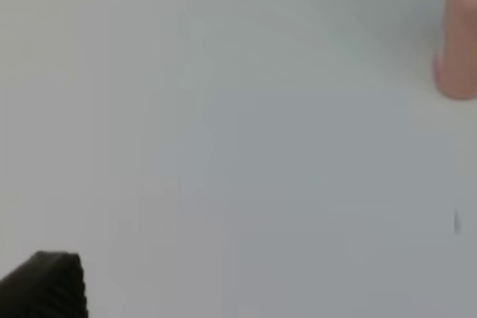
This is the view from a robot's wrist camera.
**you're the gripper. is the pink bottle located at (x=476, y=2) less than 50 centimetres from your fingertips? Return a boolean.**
True

